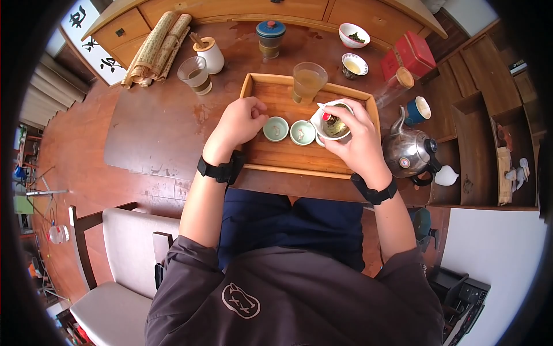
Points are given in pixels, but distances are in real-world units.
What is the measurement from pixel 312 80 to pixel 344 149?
0.174 m

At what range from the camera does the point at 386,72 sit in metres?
0.460

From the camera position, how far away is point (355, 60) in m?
0.409

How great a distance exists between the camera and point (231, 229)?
0.462 m

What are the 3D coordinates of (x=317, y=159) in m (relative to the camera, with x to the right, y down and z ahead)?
(0.089, -0.047, 0.432)

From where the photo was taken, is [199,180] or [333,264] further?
[333,264]

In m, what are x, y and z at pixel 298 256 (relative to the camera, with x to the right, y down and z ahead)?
(0.038, 0.176, 0.373)

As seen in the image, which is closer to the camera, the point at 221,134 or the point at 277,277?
the point at 221,134

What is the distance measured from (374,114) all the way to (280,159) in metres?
0.287

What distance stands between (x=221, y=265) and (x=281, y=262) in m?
0.205

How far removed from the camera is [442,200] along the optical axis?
1.276 meters

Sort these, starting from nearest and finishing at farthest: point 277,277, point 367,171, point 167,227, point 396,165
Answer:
point 367,171, point 277,277, point 396,165, point 167,227

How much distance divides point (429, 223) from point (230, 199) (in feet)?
4.360

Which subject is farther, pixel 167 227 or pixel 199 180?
pixel 167 227

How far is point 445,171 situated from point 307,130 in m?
1.764

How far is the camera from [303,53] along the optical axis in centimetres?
45.4

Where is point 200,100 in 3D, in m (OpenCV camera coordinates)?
(-0.229, -0.218, 0.421)

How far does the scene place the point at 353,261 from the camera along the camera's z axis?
47.7 cm

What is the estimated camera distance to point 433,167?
1.053 feet

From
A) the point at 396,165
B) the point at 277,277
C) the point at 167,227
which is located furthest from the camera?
the point at 167,227

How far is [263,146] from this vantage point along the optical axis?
417mm

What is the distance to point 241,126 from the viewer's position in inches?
11.46

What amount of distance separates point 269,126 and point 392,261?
42.3 centimetres
